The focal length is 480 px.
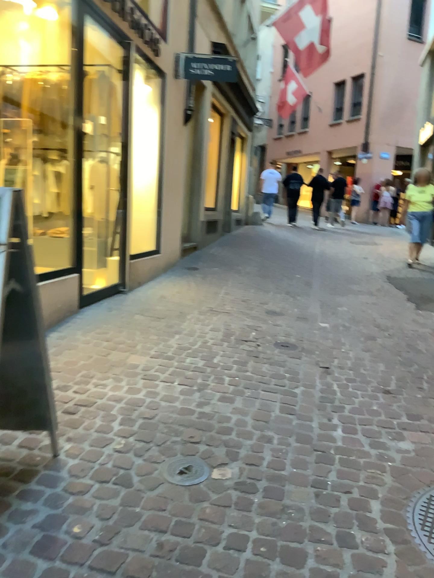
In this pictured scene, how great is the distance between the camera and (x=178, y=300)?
4.71 m

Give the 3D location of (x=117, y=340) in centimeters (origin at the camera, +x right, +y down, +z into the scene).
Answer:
(-71, 42, 349)

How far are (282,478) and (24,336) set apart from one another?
47.6 inches

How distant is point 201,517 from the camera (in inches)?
70.8

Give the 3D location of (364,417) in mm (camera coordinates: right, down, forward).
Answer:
(794, 726, 2596)

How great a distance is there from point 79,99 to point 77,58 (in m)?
0.30

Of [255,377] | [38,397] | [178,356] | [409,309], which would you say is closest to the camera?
[38,397]

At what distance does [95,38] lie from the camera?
425cm

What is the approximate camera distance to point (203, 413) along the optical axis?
101 inches

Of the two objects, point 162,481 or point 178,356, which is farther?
point 178,356

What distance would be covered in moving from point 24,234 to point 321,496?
1.53 metres

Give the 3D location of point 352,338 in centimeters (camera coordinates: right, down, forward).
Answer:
(111, 46, 393)

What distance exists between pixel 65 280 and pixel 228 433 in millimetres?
2044

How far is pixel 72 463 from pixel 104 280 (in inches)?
109

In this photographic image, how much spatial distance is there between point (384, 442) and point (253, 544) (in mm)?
966

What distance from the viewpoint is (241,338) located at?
148 inches

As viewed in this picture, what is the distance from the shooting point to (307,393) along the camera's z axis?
2.90m

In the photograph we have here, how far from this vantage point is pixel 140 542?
166 cm

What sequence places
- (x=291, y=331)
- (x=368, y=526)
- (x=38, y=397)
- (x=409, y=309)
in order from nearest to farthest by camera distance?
(x=368, y=526)
(x=38, y=397)
(x=291, y=331)
(x=409, y=309)

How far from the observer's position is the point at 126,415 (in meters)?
2.48

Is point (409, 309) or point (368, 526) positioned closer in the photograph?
point (368, 526)

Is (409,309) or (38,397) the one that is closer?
(38,397)

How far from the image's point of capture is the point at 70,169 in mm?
3910
